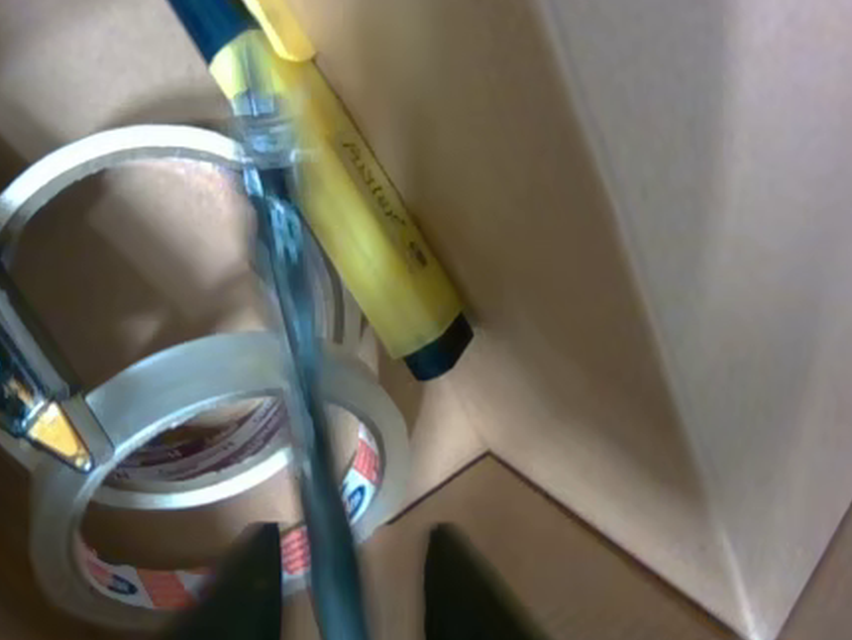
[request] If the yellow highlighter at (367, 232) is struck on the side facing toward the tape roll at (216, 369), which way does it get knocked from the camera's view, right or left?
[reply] right
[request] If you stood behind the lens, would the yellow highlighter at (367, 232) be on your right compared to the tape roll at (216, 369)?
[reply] yes
